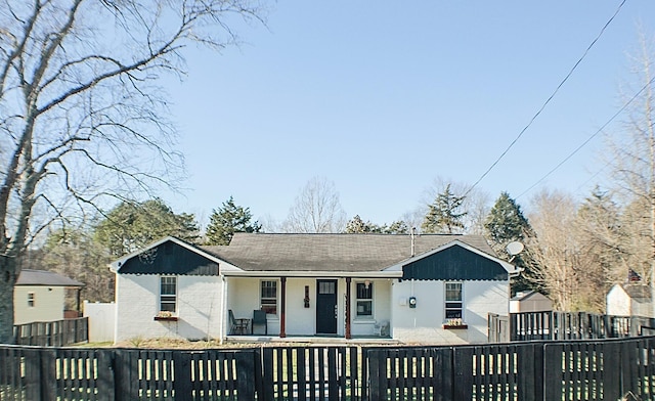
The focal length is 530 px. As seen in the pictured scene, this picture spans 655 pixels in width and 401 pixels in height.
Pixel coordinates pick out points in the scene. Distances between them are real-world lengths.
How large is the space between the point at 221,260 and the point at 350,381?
11.7 meters

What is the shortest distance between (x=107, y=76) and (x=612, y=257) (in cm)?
2417

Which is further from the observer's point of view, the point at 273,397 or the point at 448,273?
the point at 448,273

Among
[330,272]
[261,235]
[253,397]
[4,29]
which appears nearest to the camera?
[253,397]

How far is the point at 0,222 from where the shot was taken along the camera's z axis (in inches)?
392

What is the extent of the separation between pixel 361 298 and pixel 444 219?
27.9m

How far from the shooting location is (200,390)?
23.1ft

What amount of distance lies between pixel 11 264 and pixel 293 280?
10.6 m

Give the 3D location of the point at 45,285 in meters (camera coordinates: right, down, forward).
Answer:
(-13.66, 4.14, 25.67)

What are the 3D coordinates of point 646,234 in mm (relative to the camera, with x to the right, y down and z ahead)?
(7922, 852, 13172)

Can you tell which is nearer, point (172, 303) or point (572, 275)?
point (172, 303)

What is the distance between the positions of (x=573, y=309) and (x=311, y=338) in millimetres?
18187

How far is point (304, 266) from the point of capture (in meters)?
18.9

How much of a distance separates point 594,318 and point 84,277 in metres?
30.8

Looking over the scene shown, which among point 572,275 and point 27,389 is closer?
point 27,389

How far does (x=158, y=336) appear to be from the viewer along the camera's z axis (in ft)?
58.7

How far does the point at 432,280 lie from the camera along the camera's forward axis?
18172mm

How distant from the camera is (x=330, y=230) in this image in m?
42.2

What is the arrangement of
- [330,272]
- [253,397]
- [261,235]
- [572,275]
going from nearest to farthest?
[253,397] → [330,272] → [261,235] → [572,275]

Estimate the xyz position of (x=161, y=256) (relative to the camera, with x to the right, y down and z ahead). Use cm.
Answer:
(-570, 191, 1816)

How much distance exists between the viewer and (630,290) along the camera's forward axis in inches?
1058

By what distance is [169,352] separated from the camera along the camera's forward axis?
709cm

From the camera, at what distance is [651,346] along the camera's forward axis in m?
8.15
